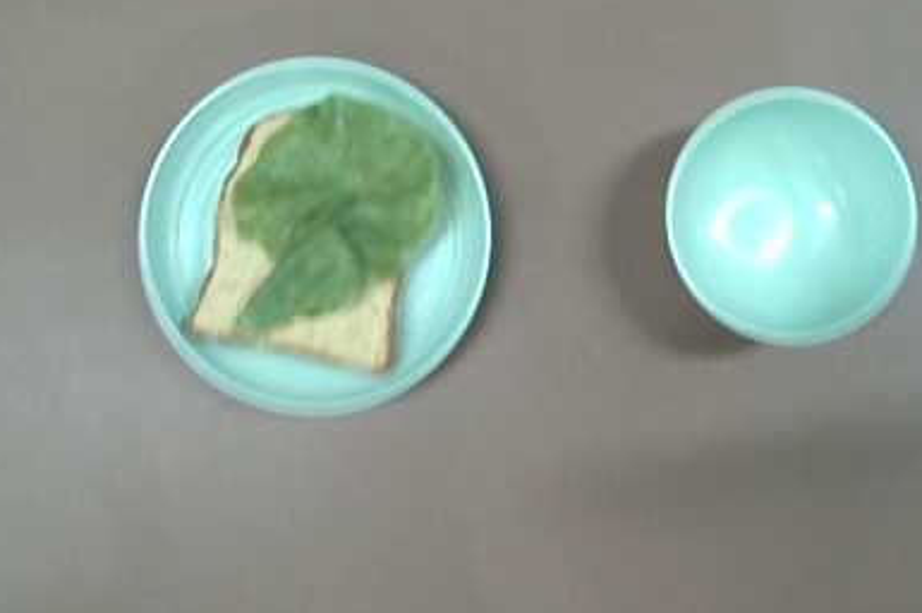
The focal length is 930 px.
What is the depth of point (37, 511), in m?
0.550
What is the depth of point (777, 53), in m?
0.551
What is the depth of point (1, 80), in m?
0.549
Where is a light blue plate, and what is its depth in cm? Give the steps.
Location: (446, 271)
Edge pixels: (314, 58), (314, 415)
Size in pixels = 415 − 58 = 357 px
True size ≈ 20.5 cm
Distance = focal length × true size ÷ size in pixels = 930 × 20.5 ÷ 357 = 53.4 cm
